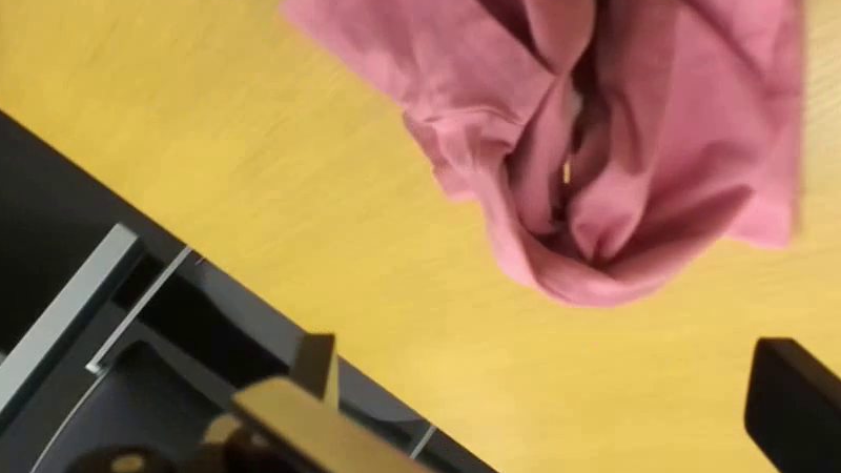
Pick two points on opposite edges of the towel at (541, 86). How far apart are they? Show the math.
True span ~ 25.4 cm
Edge pixels: (284, 3), (798, 170)
Span in pixels = sqrt((798 - 284)**2 + (170 - 3)**2) = 540 px
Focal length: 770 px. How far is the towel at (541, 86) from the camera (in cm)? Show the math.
Distance = focal length * true span / span in pixels = 770 * 25.4 / 540 = 36.2 cm
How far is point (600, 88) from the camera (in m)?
0.352
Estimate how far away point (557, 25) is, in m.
0.315
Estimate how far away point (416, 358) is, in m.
0.700
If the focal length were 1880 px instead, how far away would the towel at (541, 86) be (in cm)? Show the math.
Distance = focal length * true span / span in pixels = 1880 * 25.4 / 540 = 88.4 cm
